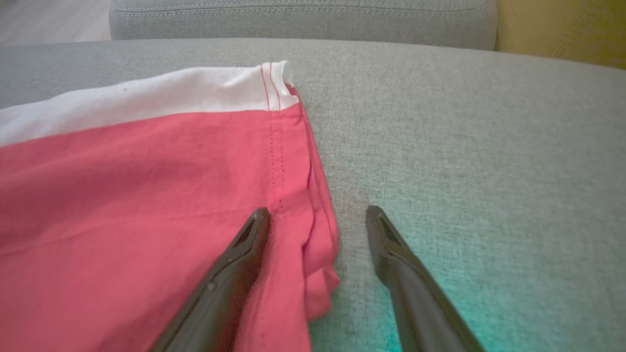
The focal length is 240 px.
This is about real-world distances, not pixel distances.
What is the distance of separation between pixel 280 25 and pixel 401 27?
0.476ft

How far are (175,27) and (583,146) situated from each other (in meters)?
0.424

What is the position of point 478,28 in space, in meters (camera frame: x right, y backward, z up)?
(0.193, -0.273, 0.196)

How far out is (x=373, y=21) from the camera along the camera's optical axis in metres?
0.279

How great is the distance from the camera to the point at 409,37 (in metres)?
0.283

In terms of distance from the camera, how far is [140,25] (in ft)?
1.053

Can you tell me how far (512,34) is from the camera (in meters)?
0.276

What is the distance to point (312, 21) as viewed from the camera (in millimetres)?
288

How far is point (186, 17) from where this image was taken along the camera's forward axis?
0.306 metres

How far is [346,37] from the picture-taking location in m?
0.290

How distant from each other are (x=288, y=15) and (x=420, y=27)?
157mm

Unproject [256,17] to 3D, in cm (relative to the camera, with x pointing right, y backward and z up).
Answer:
(-7.0, -29.5, 22.1)

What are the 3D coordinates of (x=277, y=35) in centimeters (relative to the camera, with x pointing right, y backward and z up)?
(-4.5, -30.0, 20.2)

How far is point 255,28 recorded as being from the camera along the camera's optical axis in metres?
0.300

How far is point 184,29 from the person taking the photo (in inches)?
12.33
